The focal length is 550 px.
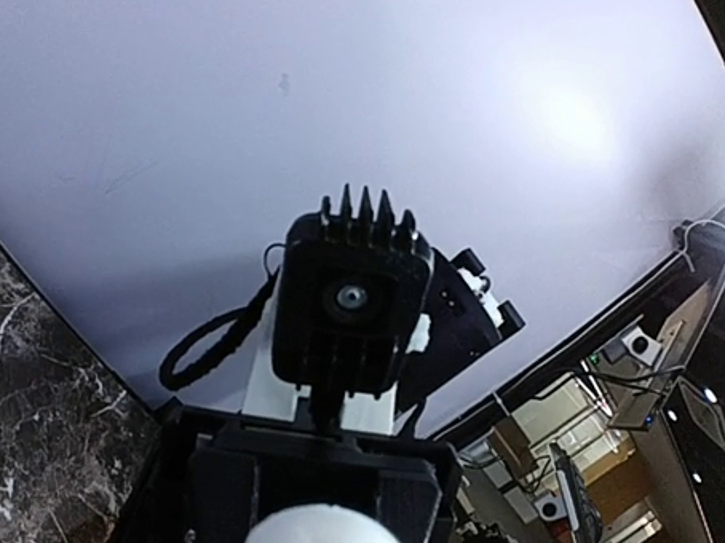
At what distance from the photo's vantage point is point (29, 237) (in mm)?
642

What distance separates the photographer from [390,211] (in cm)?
13.5

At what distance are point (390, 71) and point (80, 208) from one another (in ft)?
1.401

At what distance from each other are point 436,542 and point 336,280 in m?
0.107

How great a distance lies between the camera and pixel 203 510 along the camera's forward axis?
132mm

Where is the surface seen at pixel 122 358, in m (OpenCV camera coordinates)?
(-0.328, 0.118, 0.695)

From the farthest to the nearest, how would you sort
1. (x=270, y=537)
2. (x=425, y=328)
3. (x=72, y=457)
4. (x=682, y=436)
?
(x=682, y=436), (x=72, y=457), (x=425, y=328), (x=270, y=537)

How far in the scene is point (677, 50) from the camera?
640 millimetres

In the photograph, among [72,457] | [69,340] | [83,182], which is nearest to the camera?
[72,457]

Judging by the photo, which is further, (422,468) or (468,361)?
(468,361)

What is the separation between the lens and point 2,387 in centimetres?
44.5

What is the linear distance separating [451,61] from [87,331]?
1.943ft

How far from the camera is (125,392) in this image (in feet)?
2.076

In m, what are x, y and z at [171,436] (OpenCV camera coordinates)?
(-0.063, 0.055, 0.169)

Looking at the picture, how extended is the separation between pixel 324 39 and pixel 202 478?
0.581 m

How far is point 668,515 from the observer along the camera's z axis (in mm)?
5230

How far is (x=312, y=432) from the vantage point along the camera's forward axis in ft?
0.583

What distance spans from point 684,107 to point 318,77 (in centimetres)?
50.5

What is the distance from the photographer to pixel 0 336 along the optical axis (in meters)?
0.485

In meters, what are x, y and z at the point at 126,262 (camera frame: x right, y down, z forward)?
(-0.303, -0.014, 0.663)

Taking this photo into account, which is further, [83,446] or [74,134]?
[74,134]

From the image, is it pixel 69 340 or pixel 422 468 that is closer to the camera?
pixel 422 468

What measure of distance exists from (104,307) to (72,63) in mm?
327
